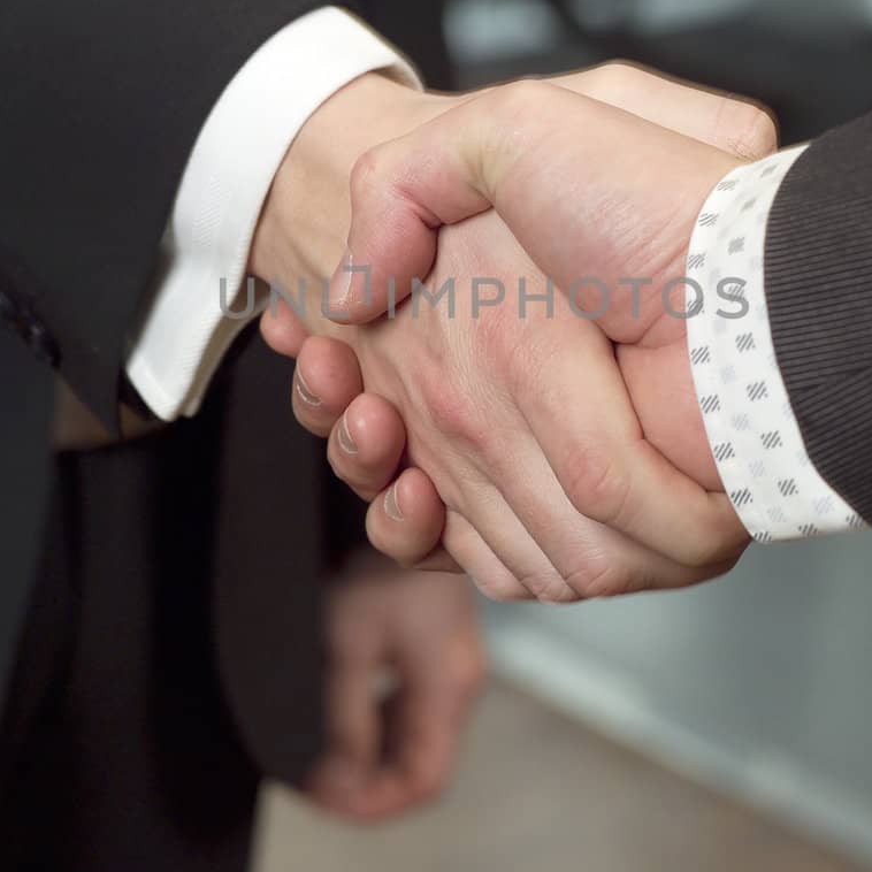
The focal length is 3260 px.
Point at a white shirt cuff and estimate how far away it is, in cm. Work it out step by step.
Location: (237, 200)
Edge pixels: (145, 399), (333, 6)
Size in pixels = √((333 - 145)² + (399 - 6)²) = 436 px
Physical size ≈ 11.0 cm
Depth = focal length · physical size / size in pixels = 3260 · 11.0 / 436 = 82.2 cm
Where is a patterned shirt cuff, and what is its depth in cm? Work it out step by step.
Location: (752, 366)
Edge pixels: (723, 178), (781, 540)
Size in pixels = √((781 - 723)² + (540 - 178)²) = 367 px
Physical size ≈ 8.6 cm
Depth = focal length · physical size / size in pixels = 3260 · 8.6 / 367 = 76.4 cm
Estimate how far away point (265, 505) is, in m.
0.999
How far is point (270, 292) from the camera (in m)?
0.863
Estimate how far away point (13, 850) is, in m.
0.977
